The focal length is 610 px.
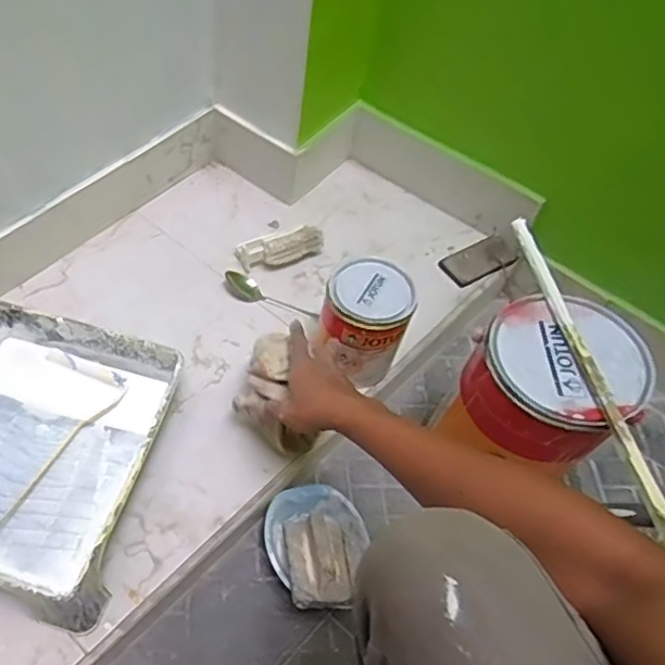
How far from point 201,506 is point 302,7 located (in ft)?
2.08

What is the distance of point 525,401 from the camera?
68.1cm

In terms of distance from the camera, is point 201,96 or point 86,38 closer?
point 86,38

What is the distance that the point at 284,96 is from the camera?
94.6 cm

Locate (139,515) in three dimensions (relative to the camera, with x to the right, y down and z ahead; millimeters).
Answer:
(-233, 221, 686)

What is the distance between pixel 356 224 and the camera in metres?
1.05

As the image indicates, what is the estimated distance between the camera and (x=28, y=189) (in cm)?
83.3

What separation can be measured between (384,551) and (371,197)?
0.80 metres

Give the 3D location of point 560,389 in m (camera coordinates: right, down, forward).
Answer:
(0.232, 0.068, 0.701)

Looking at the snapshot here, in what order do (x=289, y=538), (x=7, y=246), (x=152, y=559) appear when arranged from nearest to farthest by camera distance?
1. (x=152, y=559)
2. (x=289, y=538)
3. (x=7, y=246)

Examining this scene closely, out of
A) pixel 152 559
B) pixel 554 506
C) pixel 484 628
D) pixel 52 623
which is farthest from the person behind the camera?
pixel 152 559

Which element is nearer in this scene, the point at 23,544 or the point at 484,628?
the point at 484,628

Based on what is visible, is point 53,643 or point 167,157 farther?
point 167,157

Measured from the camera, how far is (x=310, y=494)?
778 millimetres

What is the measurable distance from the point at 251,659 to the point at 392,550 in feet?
1.38

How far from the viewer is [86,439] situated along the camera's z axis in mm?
703

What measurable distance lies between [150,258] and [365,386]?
0.39 m

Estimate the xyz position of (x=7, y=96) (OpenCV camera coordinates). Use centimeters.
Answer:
(-41.4, -29.5, 77.7)

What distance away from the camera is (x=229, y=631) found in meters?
0.68

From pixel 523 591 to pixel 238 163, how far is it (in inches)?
34.72

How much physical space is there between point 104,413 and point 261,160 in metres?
0.51

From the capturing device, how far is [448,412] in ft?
2.64

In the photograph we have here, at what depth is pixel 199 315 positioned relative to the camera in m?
0.89
